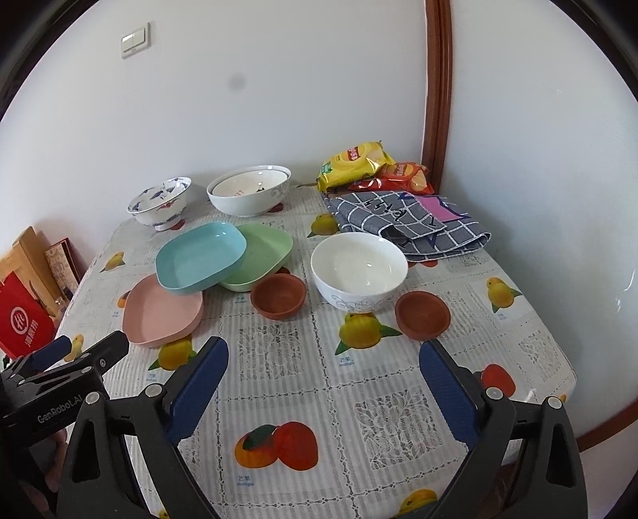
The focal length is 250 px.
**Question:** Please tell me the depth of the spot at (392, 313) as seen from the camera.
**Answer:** Approximately 316 mm.

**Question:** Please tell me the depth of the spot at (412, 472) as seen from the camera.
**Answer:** Approximately 166 mm.

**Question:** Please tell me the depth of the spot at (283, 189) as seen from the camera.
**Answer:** Approximately 486 mm.

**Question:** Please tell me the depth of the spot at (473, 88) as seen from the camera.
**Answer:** Approximately 405 mm.

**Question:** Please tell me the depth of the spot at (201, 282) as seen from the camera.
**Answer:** Approximately 284 mm.

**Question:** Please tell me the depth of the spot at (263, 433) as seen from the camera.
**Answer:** Approximately 203 mm.

